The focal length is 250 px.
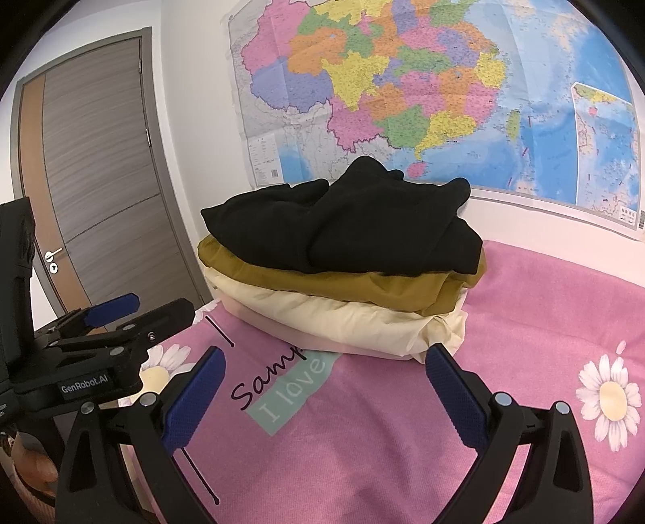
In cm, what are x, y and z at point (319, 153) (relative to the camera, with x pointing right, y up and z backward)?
(-1.1, 25.4, -47.6)

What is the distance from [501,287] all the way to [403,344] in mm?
229

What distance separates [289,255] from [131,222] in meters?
1.17

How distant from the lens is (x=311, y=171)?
517 millimetres

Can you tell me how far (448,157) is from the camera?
12.53 inches

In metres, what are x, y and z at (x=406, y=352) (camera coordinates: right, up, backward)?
(0.079, -0.076, -0.223)

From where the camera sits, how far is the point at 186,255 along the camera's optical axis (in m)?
1.21

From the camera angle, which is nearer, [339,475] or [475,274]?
[339,475]

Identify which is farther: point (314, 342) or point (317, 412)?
point (314, 342)

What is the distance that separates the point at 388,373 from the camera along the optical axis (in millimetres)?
243

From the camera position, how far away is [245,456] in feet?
0.58

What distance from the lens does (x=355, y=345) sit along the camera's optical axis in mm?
245

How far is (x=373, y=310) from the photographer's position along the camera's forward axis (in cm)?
24.0

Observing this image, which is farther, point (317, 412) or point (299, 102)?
point (299, 102)

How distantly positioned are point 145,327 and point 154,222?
1254 millimetres

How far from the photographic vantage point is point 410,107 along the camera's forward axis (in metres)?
0.31

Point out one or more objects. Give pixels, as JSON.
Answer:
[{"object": "grey door", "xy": [100, 169]}]

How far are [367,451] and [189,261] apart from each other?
134.3 centimetres
